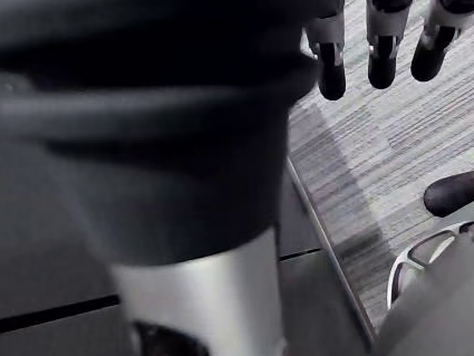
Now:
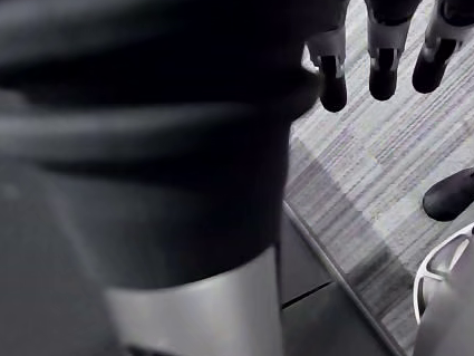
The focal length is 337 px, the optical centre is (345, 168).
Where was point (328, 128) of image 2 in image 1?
[347, 101]
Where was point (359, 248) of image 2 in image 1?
[353, 224]
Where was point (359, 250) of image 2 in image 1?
[352, 226]
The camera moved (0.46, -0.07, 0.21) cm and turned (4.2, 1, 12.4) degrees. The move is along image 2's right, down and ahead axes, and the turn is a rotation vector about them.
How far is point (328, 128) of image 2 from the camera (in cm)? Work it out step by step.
Match in image 1: (347, 101)
Lens distortion: small
Corrected for the turn = (347, 101) rotated by (-4.2, -1, -12.4) degrees = (330, 128)
Parallax in x = 330 - 328 = 2 px, too small to triangulate
Depth by eye: about 68.4 cm
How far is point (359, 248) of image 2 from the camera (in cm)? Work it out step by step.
Match in image 1: (353, 224)
Lens distortion: small
Corrected for the turn = (353, 224) rotated by (-4.2, -1, -12.4) degrees = (362, 247)
Parallax in x = 362 - 359 = 3 px, too small to triangulate
Depth by eye: about 64.0 cm
